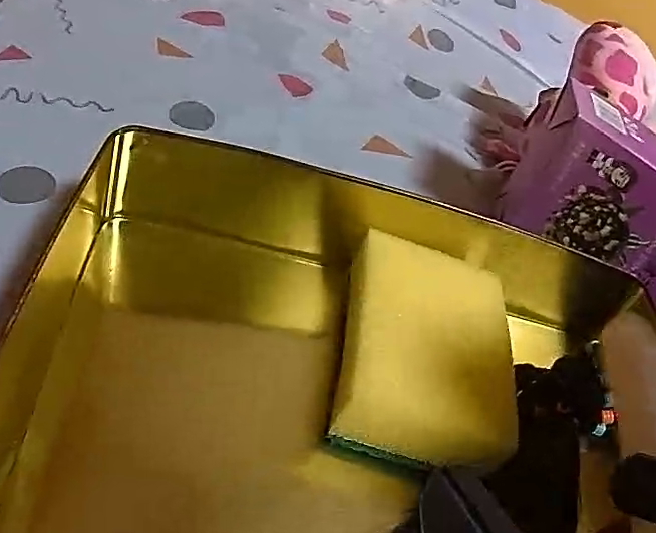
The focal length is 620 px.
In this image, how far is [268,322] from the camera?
0.258 metres

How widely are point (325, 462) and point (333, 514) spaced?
21 mm

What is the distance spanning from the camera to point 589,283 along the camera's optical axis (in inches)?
11.84

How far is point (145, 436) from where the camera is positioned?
20.3 centimetres

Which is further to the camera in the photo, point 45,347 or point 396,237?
point 396,237

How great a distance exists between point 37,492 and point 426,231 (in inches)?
7.71

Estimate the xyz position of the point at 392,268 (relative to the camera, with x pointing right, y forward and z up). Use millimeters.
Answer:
(27, 259, -1)

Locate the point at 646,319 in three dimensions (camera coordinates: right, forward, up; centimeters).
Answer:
(16.5, 28.4, -2.4)

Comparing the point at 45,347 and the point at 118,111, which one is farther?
the point at 118,111

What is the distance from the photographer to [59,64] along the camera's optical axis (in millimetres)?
352

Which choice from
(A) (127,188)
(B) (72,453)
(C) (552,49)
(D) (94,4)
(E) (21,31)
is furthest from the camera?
(C) (552,49)

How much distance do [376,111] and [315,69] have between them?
0.058 m

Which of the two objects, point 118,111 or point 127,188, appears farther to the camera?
point 118,111

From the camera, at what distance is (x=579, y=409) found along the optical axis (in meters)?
0.248

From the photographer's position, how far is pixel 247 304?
26.1 cm

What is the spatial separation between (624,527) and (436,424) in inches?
3.85

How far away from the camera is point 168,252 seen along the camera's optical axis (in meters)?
0.266

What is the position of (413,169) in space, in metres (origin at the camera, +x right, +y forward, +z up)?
(0.056, 0.388, 0.061)

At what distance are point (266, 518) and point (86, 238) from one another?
12.9 centimetres

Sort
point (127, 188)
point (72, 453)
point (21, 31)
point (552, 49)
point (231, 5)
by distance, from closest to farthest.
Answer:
point (72, 453), point (127, 188), point (21, 31), point (231, 5), point (552, 49)

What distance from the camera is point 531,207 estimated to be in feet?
1.060

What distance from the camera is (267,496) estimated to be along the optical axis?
0.204 metres

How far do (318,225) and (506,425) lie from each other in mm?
120
